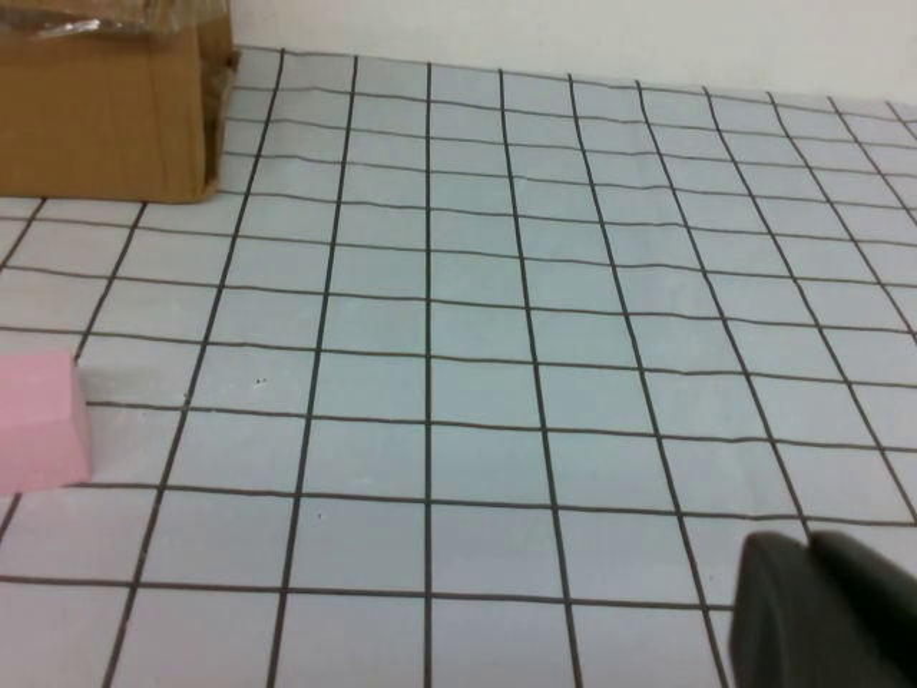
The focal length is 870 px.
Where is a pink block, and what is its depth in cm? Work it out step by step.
Pixel: (43, 407)
Endpoints: (37, 354), (46, 487)
Span in the image = sqrt((46 - 37)^2 + (487 - 354)^2) = 133 px
Actual span ≈ 4.8 cm
Depth = focal length * actual span / span in the image = 870 * 4.8 / 133 = 31.4 cm
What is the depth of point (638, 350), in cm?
40.7
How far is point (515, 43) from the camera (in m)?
0.59
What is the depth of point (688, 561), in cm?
32.4
